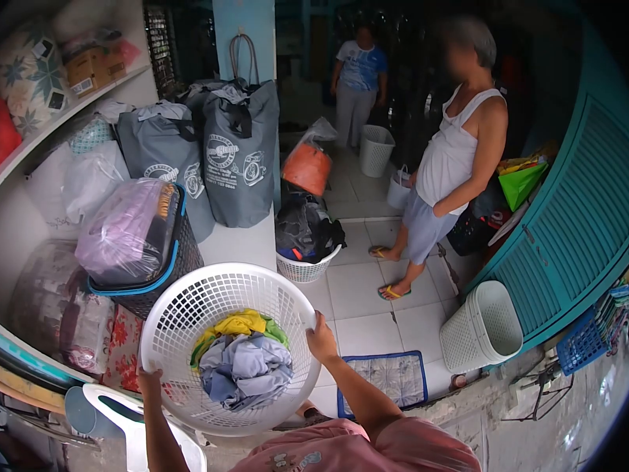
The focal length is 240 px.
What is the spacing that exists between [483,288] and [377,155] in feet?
4.569

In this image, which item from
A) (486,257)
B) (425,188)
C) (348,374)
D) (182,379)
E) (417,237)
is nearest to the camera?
(348,374)

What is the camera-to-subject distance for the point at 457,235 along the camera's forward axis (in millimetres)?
1630

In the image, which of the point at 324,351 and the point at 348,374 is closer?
the point at 348,374

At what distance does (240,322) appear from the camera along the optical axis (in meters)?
0.690

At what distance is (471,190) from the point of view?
73.5 centimetres

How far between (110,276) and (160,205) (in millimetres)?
263

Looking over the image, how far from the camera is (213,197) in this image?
997mm

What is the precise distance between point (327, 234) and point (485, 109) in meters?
1.016

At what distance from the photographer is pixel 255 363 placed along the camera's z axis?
622mm

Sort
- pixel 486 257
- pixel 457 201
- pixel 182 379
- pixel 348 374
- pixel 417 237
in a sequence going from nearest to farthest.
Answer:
pixel 348 374 < pixel 182 379 < pixel 457 201 < pixel 417 237 < pixel 486 257

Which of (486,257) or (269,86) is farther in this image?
(486,257)

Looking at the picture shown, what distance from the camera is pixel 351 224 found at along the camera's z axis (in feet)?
5.961

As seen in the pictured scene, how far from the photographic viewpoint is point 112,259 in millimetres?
417

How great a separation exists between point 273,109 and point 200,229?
60.9 centimetres

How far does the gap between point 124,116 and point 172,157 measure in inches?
10.07

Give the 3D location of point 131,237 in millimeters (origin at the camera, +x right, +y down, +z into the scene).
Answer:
(-430, 2, 449)

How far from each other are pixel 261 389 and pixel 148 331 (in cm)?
35.1

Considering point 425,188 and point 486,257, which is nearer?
point 425,188

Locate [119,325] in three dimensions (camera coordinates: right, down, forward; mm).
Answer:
(-679, 319, 598)

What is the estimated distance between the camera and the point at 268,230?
115.5 centimetres

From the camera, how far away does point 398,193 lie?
1.848 metres

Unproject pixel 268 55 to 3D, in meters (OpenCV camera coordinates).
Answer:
(-0.197, -0.885, 0.916)
